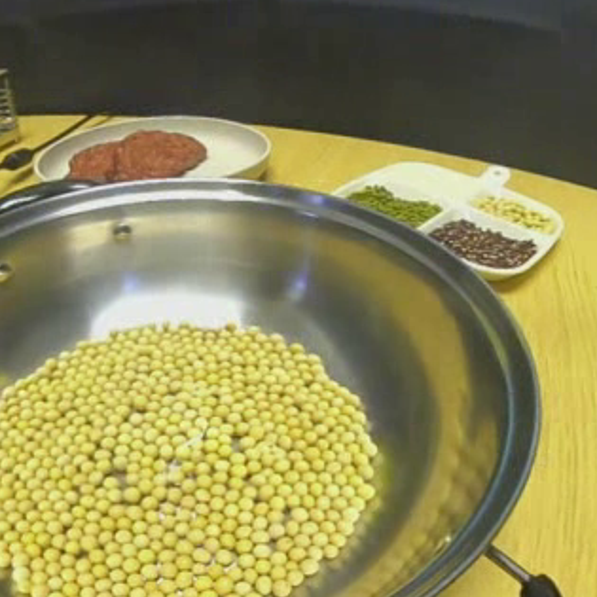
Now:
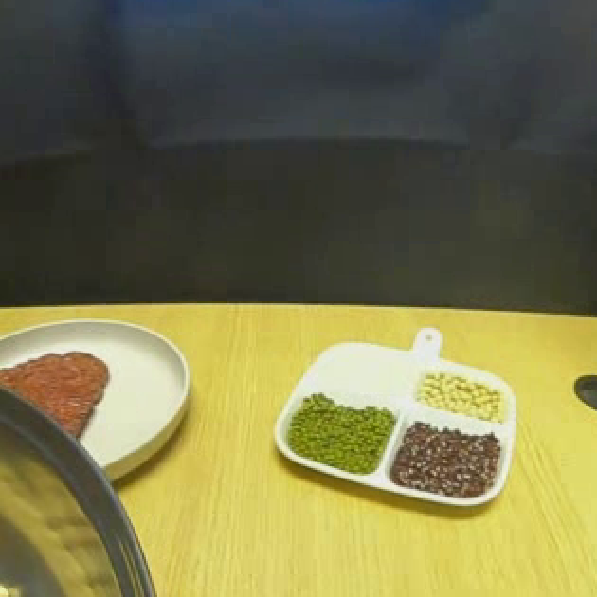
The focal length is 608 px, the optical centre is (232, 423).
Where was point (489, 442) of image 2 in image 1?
[526, 245]
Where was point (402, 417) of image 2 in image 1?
[449, 212]
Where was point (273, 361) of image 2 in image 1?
[352, 168]
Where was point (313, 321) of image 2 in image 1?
[398, 153]
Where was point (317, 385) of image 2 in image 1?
[380, 180]
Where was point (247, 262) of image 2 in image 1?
[354, 105]
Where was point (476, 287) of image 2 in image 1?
[562, 160]
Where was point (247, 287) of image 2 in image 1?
[352, 127]
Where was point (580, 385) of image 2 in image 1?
out of view
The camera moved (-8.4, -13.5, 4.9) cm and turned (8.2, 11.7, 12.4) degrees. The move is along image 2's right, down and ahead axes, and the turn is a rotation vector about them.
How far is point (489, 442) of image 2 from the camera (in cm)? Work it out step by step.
Match in image 1: (526, 245)
Lens distortion: too large to triangulate
Depth by eye ≈ 39.9 cm
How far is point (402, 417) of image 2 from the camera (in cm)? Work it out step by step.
Match in image 1: (449, 212)
Lens distortion: too large to triangulate
Depth by eye ≈ 41.9 cm
